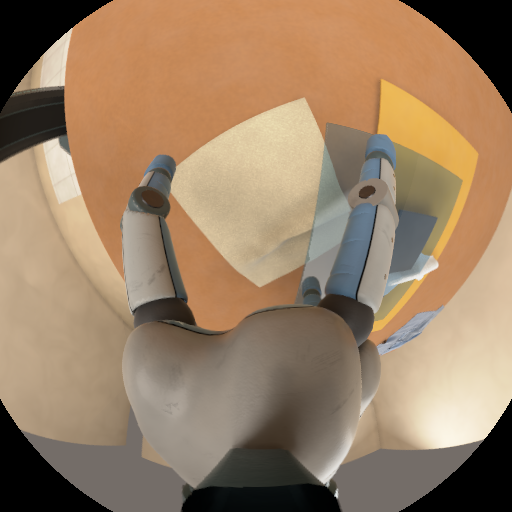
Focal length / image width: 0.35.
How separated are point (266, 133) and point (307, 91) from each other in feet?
0.214

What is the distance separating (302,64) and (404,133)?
145 mm

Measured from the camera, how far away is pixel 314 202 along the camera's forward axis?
0.194m

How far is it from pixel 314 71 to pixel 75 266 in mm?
2240

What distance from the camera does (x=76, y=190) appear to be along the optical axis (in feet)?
2.460

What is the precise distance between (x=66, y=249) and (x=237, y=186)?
2.058 metres

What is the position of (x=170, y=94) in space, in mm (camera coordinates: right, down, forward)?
(-87, -164, 110)

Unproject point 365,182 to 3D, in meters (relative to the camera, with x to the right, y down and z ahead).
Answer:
(0.052, -0.035, 0.068)

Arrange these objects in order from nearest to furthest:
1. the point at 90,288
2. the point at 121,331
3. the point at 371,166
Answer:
the point at 371,166
the point at 90,288
the point at 121,331

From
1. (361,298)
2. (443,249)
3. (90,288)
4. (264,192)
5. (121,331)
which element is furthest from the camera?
(121,331)

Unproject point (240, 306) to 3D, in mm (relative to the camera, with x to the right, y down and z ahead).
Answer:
(-30, 97, 330)

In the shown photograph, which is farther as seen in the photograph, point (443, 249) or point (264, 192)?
point (443, 249)

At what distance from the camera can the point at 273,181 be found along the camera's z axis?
180 mm

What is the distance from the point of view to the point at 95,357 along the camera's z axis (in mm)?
1200

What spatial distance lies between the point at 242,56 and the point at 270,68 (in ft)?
0.101

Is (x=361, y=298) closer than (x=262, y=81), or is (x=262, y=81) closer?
(x=361, y=298)

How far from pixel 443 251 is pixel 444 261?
0.194 ft

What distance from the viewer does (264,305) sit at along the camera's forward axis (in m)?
0.329

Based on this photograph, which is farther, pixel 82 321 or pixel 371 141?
pixel 82 321

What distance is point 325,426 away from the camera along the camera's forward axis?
0.063 feet

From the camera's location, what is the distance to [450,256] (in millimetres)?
268

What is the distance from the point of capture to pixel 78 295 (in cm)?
116.4

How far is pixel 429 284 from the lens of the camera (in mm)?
337
